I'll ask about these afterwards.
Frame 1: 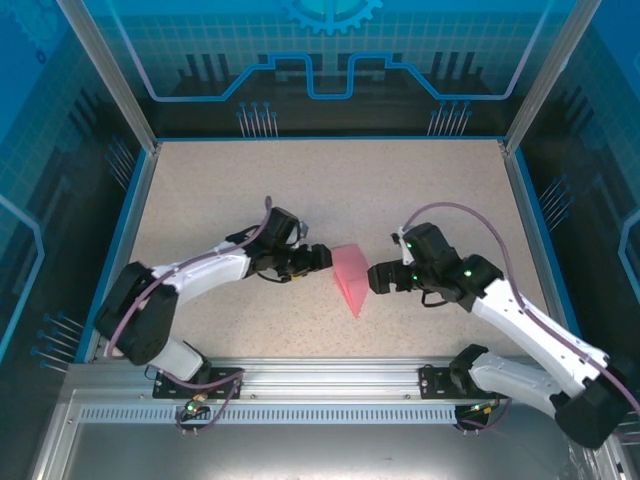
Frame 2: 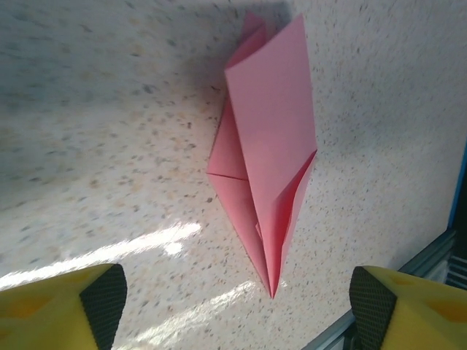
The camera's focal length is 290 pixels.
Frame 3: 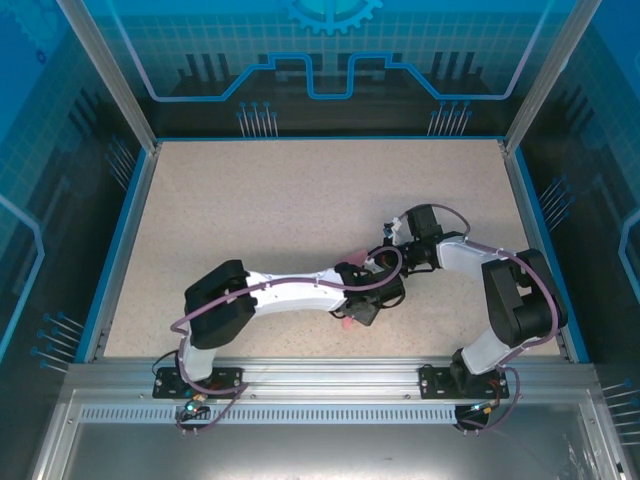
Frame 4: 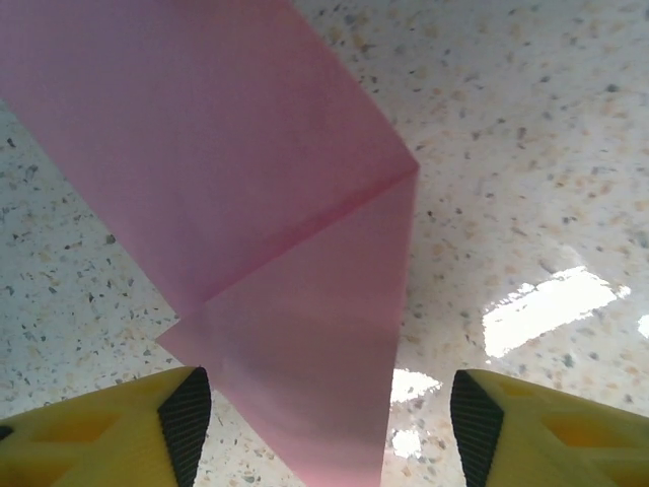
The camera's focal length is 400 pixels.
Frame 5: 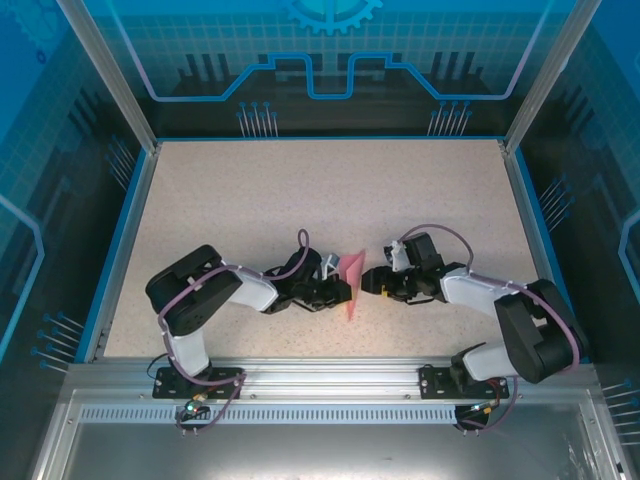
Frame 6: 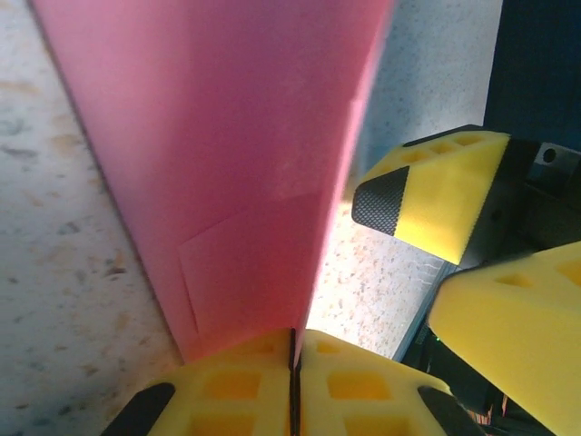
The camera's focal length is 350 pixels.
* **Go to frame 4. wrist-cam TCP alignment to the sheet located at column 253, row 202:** left by 2 centimeters, up by 3 centimeters
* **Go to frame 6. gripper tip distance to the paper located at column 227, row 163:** 5 centimeters
